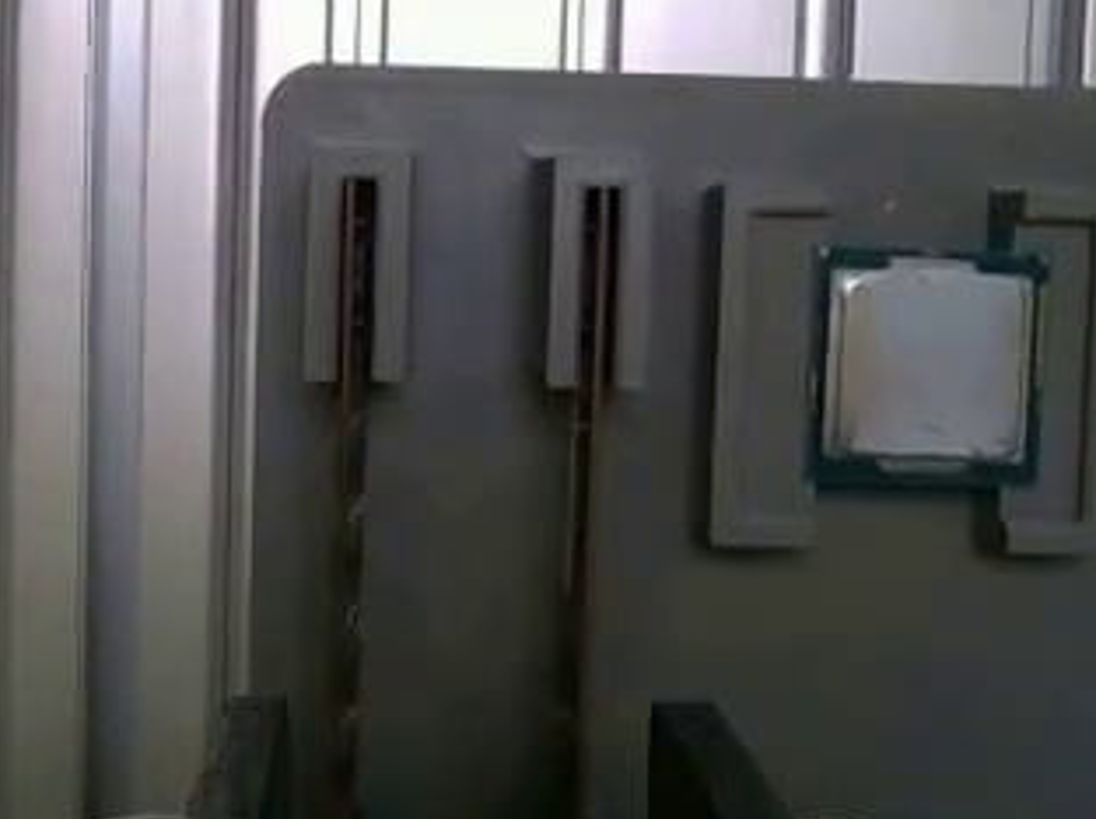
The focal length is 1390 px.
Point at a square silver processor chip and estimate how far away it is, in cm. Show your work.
Location: (926, 358)
Edge pixels: (924, 469), (933, 256)
Size in pixels = √((933 - 924)² + (469 - 256)²) = 213 px
True size ≈ 3.3 cm
Depth = focal length × true size / size in pixels = 1390 × 3.3 / 213 = 21.5 cm
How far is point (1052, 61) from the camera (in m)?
0.23
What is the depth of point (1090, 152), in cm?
22.4
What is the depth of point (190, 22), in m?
0.23
